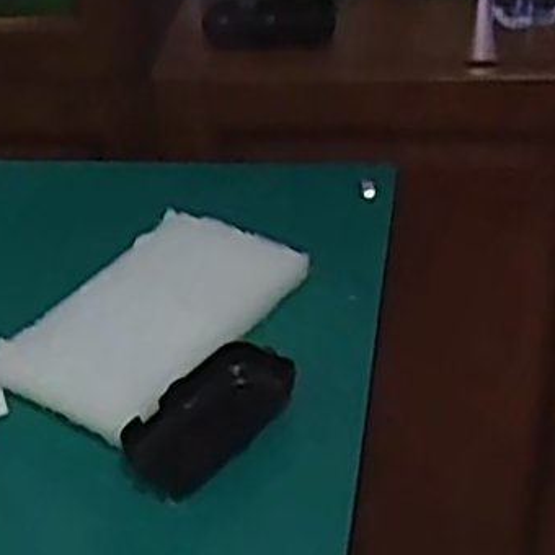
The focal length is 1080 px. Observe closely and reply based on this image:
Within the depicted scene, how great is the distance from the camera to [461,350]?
112.9 cm

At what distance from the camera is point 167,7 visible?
1082mm

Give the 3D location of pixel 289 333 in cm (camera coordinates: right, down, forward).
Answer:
(0.7, 3.6, 68.7)

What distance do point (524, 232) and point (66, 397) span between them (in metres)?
0.523

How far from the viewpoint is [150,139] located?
3.184 ft

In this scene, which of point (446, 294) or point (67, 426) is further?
point (446, 294)

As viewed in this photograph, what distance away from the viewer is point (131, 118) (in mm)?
955

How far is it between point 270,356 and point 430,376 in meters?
0.535

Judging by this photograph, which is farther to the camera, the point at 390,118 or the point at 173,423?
the point at 390,118

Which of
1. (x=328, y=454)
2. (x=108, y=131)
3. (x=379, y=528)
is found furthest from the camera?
(x=379, y=528)

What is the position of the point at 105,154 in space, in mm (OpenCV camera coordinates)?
(-160, -114, 996)

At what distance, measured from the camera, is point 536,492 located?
120.8cm

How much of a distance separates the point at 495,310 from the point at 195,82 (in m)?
0.384

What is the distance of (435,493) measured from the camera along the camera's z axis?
1.227 m

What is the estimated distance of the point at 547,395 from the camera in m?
1.150

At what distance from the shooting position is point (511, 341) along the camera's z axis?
3.658 ft

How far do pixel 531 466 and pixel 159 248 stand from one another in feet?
1.993

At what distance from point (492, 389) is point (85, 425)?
613 millimetres

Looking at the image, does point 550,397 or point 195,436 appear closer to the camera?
point 195,436

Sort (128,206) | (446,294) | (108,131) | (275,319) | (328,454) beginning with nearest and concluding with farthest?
(328,454)
(275,319)
(128,206)
(108,131)
(446,294)

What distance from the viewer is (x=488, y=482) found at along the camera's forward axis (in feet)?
3.960

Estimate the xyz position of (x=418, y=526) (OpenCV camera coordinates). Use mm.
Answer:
(161, 285, 1249)

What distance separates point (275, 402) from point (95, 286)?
0.528ft
